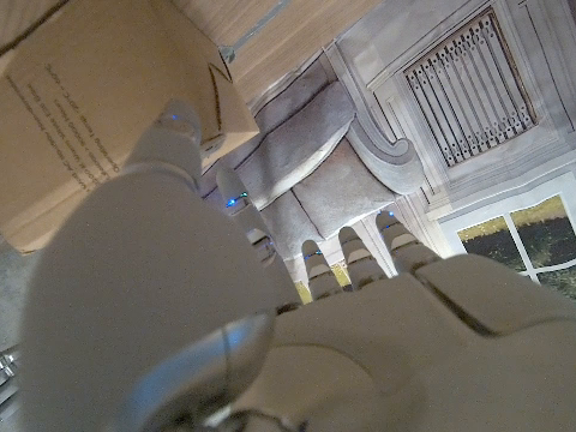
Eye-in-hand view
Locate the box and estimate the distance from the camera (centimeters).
(55, 108), 15.7 centimetres
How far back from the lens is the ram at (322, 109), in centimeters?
Not visible.
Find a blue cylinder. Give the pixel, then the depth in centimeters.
Can't see any blue cylinder.
